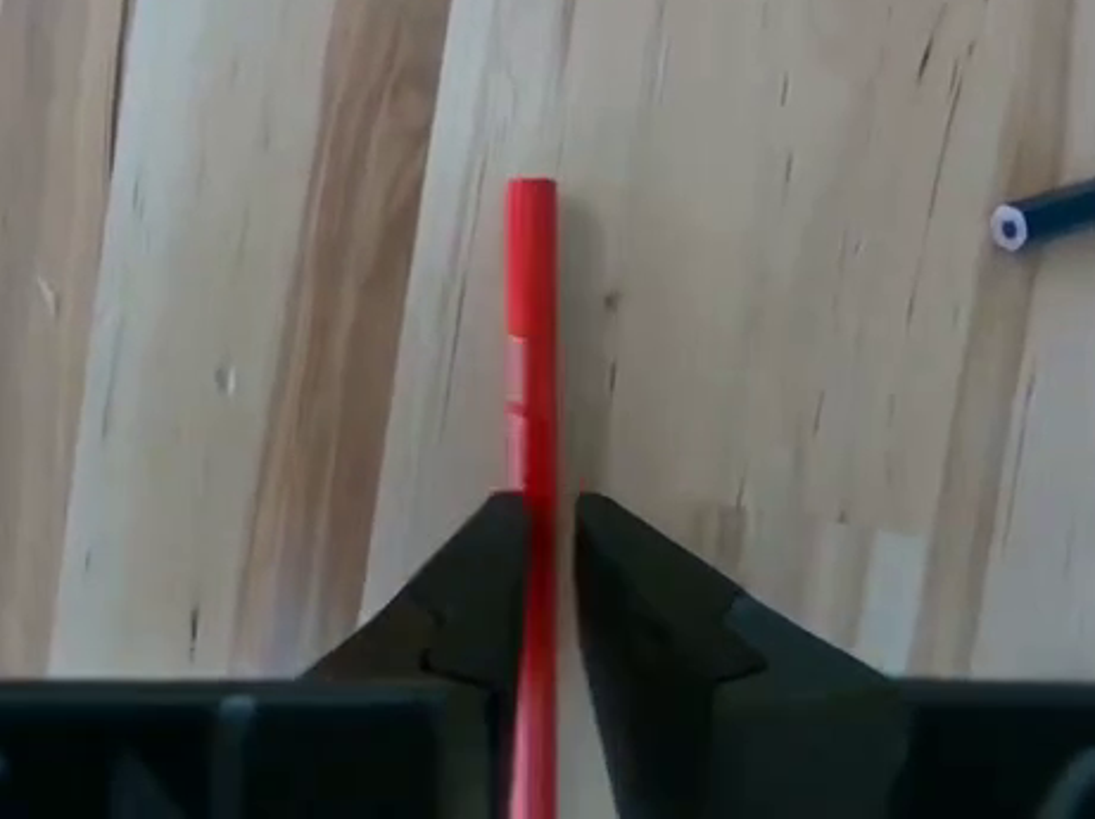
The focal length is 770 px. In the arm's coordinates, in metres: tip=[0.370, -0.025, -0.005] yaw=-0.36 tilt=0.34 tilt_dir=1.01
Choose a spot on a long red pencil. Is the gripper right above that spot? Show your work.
Long red pencil: pixel (535, 369)
Where the gripper would land: (556, 527)
Offset right in the picture ≈ -0.003 m
Offset up in the picture ≈ 0.023 m
Picture right, in the arm's axes = (cos(yaw), sin(yaw)) = (cos(-0.36), sin(-0.36)) = (0.936, -0.352)
Picture up, in the arm's axes = (-sin(yaw), cos(yaw)) = (0.352, 0.936)
Move = offset right × picture right + offset up × picture up = -0.003 × (0.936, -0.352) + 0.023 × (0.352, 0.936) = (0.005, 0.023) m
Target = tip + move = (0.370, -0.025) + (0.005, 0.023) = (0.375, -0.002) m
Length of the move = √(0.005² + 0.023²) = 0.024 m
Lined up (within 0.02 m)? 0.024 ≥ 0.02, so no
